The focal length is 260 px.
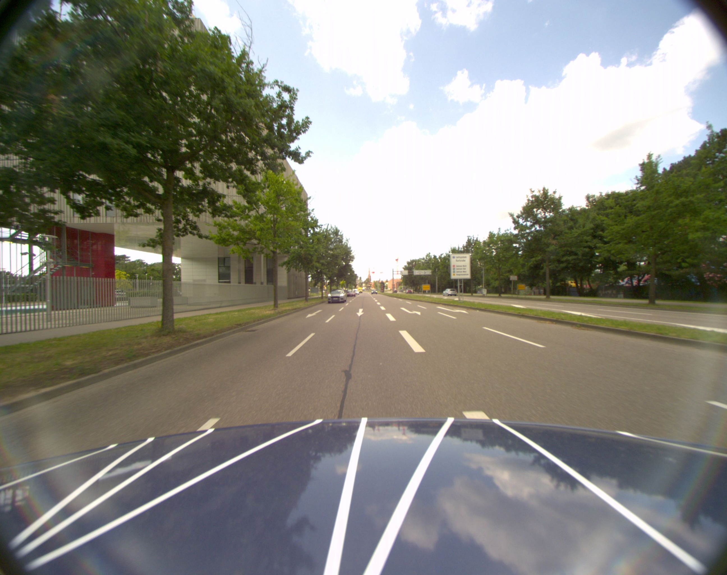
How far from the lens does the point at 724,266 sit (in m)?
23.1

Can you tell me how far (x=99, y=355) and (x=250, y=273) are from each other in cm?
3847

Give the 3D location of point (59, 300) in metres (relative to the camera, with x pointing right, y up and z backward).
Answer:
(-12.99, -0.42, -10.85)

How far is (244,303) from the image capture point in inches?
1076

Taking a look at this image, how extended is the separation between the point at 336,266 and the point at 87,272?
2910 centimetres

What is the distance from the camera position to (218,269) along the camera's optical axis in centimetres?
4269

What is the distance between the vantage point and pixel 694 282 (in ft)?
80.1

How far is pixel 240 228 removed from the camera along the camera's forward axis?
14.2 m

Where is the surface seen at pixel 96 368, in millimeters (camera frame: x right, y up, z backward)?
(-5580, -1624, -5317)

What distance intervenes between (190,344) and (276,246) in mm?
10910

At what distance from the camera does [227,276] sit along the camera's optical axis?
42829 millimetres

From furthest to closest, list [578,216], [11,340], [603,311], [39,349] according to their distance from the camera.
[578,216], [603,311], [11,340], [39,349]

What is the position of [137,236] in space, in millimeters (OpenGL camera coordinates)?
(-22837, 5371, -25632)

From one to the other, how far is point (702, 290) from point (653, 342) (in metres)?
29.4

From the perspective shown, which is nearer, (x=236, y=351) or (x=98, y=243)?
(x=236, y=351)

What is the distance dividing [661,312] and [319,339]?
20506 mm

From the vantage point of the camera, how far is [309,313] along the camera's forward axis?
57.9 ft

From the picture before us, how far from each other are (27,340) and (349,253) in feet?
133

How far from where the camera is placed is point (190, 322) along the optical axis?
12.7 m

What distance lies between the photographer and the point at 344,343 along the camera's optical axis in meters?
7.86

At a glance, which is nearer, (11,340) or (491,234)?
(11,340)

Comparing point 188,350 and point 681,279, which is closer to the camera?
point 188,350

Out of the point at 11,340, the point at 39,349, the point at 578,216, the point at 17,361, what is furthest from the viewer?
the point at 578,216
